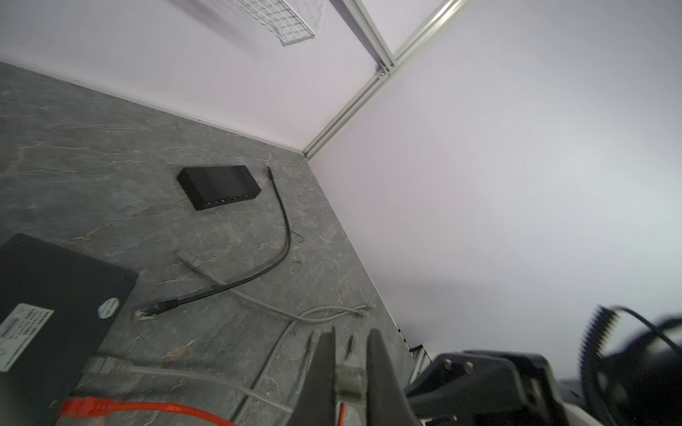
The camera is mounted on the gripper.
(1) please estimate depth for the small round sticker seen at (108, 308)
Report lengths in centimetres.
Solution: 24.1
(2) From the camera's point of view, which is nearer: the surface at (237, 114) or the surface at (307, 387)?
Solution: surface at (307, 387)
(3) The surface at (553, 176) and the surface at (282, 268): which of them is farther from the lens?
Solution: surface at (553, 176)
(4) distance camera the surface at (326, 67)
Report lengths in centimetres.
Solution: 64.8
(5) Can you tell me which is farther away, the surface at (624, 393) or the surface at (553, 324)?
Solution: surface at (553, 324)
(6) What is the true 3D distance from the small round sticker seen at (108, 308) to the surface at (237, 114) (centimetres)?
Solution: 49.0
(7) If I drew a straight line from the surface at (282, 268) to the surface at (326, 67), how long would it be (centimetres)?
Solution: 50.4
